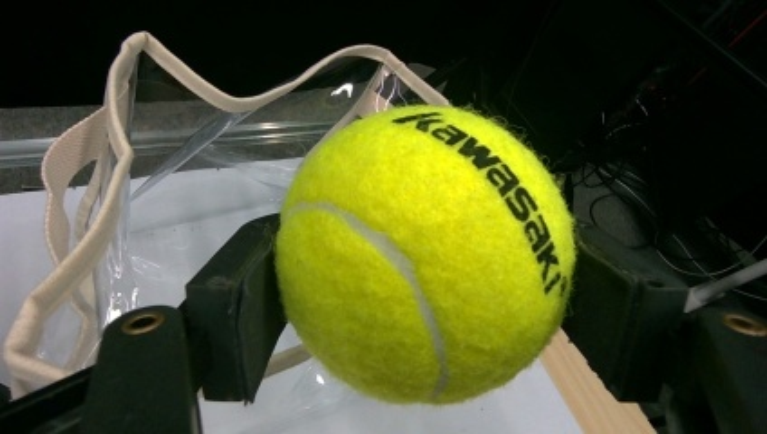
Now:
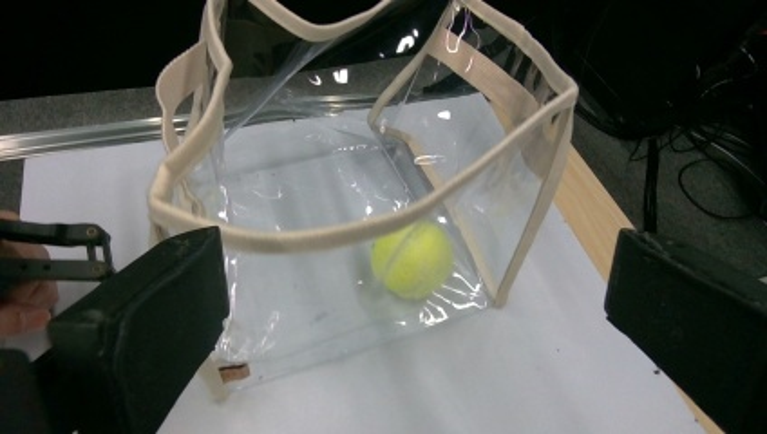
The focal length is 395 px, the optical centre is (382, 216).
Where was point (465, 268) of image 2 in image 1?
hidden
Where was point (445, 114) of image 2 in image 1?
hidden
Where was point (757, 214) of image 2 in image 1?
[652, 244]
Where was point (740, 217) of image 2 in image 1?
[639, 247]
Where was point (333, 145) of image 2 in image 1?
[259, 197]
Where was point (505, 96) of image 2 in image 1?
hidden
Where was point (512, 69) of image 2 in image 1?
hidden
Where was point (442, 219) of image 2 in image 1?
hidden
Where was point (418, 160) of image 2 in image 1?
hidden
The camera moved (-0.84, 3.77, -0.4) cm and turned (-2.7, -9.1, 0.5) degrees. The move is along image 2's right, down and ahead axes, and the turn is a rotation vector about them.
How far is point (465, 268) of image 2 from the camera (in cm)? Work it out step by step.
Match in image 1: hidden, so can't triangulate
Estimated depth ≈ 37.1 cm
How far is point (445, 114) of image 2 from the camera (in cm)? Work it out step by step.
Match in image 1: hidden, so can't triangulate
Estimated depth ≈ 47.9 cm
